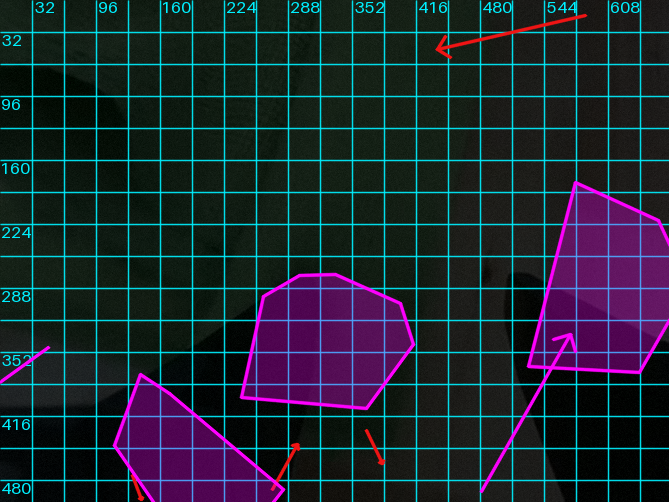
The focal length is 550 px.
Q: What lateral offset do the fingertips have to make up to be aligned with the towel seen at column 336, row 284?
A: 1.4 cm left
